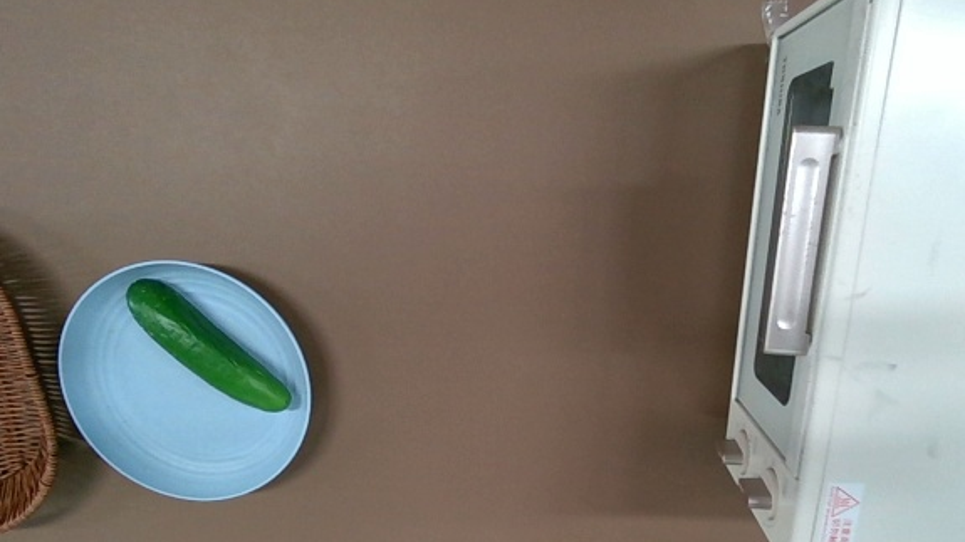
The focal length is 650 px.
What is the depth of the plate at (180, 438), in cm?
55.2
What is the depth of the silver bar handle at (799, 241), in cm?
37.3
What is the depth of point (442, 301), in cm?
57.9
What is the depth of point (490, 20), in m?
0.515
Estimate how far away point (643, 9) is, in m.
0.512
